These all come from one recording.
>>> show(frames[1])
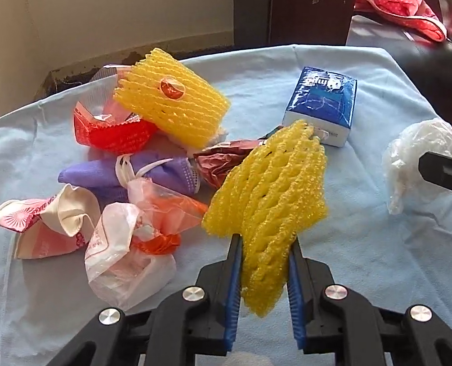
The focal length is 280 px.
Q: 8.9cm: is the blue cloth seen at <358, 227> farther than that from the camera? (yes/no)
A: yes
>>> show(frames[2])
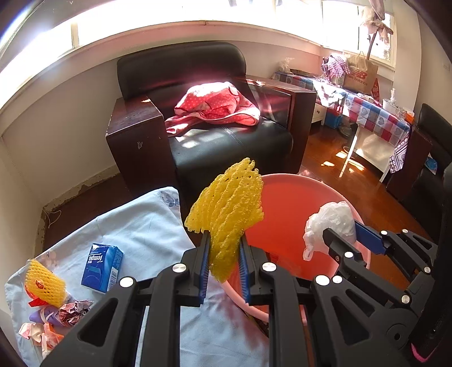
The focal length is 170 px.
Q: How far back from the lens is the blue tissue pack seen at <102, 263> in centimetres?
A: approximately 18.2cm
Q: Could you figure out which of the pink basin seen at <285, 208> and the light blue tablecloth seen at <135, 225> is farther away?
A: the pink basin
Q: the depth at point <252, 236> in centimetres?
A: approximately 34.2cm
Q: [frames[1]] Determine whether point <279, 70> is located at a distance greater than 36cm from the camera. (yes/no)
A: no
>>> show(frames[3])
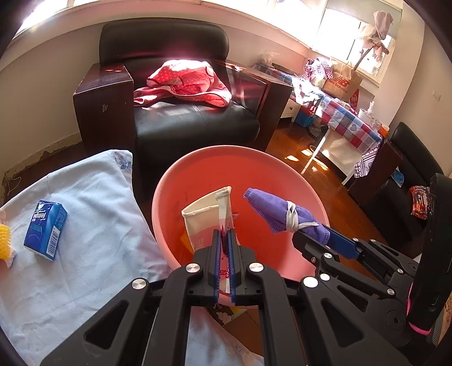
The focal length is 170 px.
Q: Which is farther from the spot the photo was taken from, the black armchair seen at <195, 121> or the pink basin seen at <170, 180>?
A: the black armchair
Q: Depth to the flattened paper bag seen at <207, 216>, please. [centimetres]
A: approximately 12.6cm
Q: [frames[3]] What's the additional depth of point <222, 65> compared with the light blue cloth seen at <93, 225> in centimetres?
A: approximately 62.2cm
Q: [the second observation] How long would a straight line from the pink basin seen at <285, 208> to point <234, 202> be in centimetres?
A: approximately 21.9cm
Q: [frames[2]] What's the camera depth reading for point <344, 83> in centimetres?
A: approximately 105.8cm
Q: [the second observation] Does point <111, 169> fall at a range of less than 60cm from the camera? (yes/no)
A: no
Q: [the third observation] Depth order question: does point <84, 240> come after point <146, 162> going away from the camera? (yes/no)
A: no
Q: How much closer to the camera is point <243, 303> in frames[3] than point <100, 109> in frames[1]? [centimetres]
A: 18.6cm
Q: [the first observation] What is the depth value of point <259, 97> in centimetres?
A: approximately 24.9cm
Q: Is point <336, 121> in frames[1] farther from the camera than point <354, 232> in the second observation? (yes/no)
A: yes
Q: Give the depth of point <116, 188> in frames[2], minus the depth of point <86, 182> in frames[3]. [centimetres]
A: 84.3cm
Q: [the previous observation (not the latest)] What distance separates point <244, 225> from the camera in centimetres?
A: approximately 11.0cm
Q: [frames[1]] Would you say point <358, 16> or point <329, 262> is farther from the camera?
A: point <358, 16>
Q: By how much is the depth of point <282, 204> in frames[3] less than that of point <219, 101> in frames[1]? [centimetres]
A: 3.9cm
